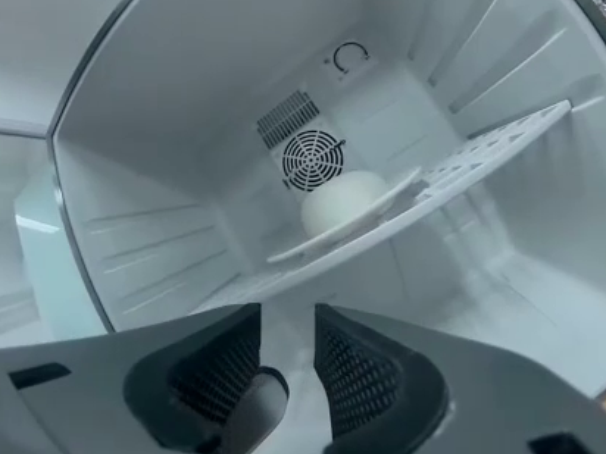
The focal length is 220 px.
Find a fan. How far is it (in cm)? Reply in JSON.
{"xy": [314, 165], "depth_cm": 27.8}
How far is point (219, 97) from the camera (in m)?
0.273
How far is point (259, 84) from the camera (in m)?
0.291
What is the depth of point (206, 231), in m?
0.305
